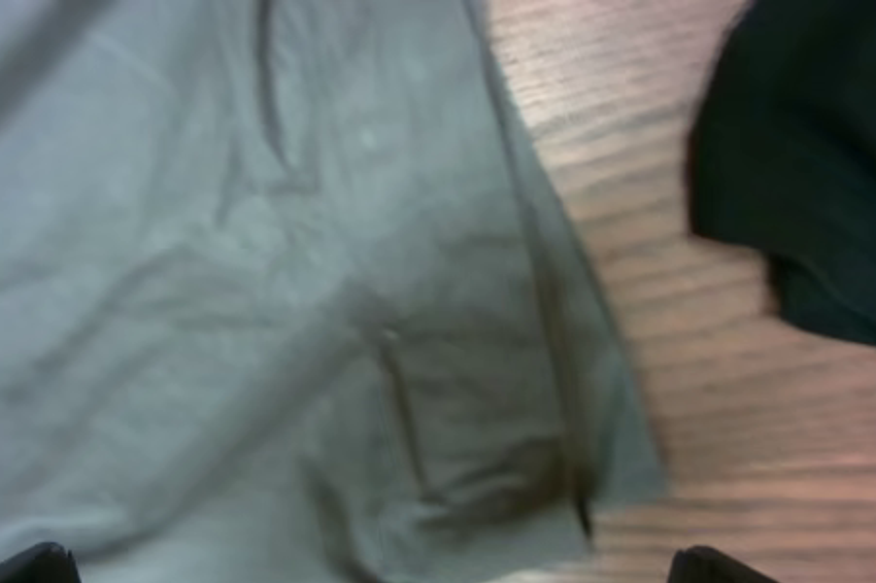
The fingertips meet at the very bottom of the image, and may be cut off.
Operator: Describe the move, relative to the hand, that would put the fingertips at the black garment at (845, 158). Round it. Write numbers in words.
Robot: twelve centimetres right, then five centimetres up, then ten centimetres forward
